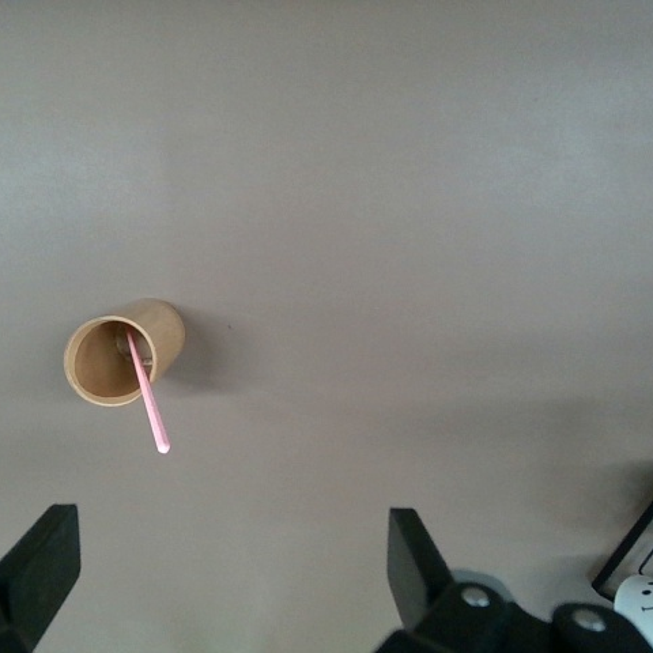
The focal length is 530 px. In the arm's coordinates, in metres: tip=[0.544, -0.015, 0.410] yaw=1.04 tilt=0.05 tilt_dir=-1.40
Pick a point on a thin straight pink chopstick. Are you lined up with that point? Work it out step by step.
Thin straight pink chopstick: pixel (159, 436)
Spot straight below the gripper: (274, 327)
Offset right in the image ≈ -0.087 m
Offset up in the image ≈ -0.060 m
Image right, in the arm's axes = (cos(yaw), sin(yaw)) = (cos(1.04), sin(1.04)) = (0.506, 0.862)
Image up, in the arm's axes = (-sin(yaw), cos(yaw)) = (-0.862, 0.506)
Move = offset right · image right + offset up · image up = -0.087 · (0.506, 0.862) + (-0.060) · (-0.862, 0.506) = (0.008, -0.105) m
New position = tip + move = (0.544, -0.015) + (0.008, -0.105) = (0.552, -0.120) m
Distance to move = √(0.008² + (-0.105)²) = 0.105 m
Lined up (within 0.02 m)? 0.105 ≥ 0.02, so no
